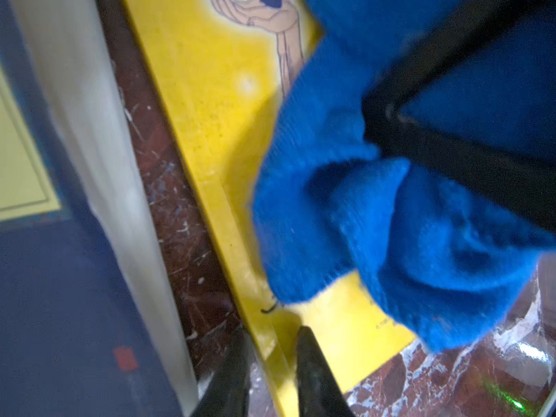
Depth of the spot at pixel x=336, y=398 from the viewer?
~6.2 centimetres

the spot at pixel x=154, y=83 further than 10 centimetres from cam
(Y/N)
N

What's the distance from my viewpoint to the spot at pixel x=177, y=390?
~8.4 centimetres

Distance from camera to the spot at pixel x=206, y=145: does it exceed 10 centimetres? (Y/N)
N

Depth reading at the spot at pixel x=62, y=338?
~7.0 centimetres

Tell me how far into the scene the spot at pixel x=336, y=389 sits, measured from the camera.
~6.5 centimetres

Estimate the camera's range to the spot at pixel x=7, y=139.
~6.1 centimetres

